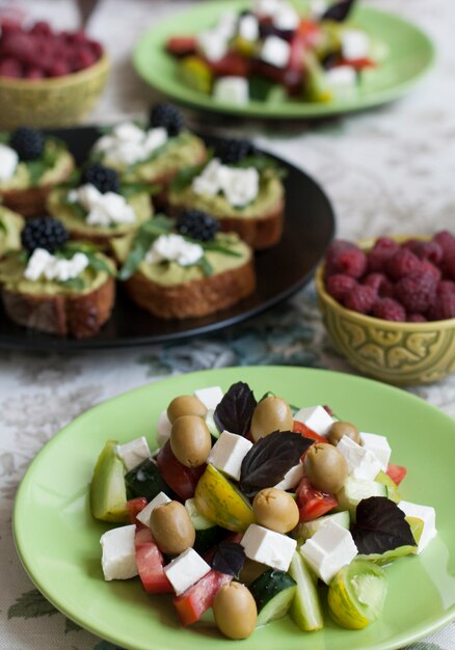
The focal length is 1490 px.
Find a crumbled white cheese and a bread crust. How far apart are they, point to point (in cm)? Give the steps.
Crumbled white cheese: at (54, 266), depth ≈ 85.7 cm
Bread crust: at (193, 293), depth ≈ 86.6 cm
Difference in the image plane ≈ 8.1 cm
Depth difference = 86.6 − 85.7 = 0.9 cm
Distance = √(difference in the image plane² + depth difference²) = √(8.1² + 0.9²) = 8.1 cm
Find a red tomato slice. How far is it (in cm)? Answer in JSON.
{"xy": [151, 564], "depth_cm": 63.0}
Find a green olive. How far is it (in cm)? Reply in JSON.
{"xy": [171, 527], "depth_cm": 62.5}
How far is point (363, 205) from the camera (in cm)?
102.6
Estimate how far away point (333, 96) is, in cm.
115.2
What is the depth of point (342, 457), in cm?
64.5
